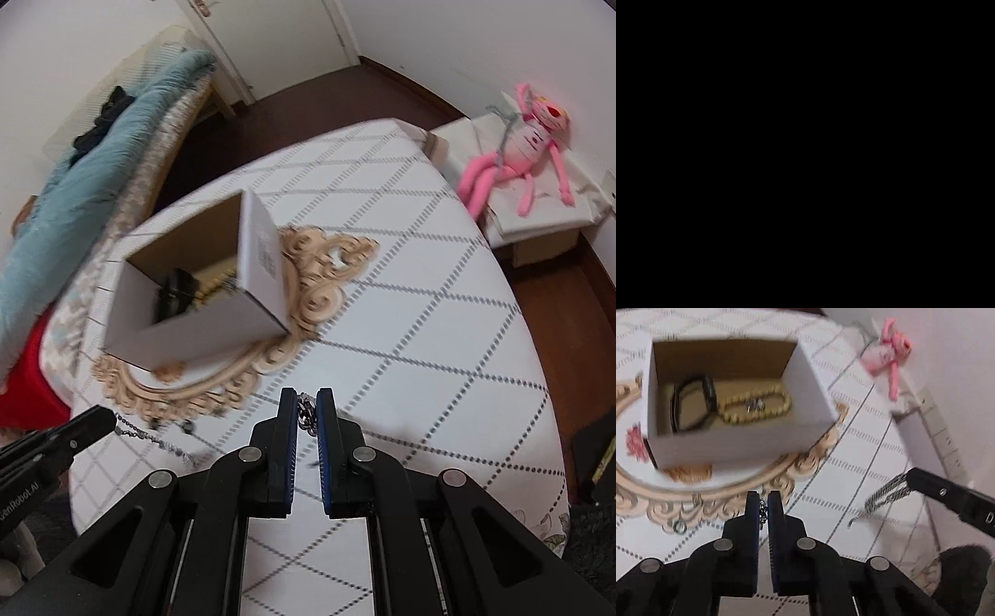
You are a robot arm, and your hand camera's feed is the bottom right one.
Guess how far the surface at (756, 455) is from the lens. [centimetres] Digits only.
24.2
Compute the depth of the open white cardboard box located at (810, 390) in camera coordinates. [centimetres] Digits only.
25.5
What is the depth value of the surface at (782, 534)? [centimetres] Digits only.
9.0
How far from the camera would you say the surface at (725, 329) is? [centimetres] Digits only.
31.0
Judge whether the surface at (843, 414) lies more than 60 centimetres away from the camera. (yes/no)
no
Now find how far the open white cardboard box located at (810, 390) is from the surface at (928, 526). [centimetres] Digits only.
26.8
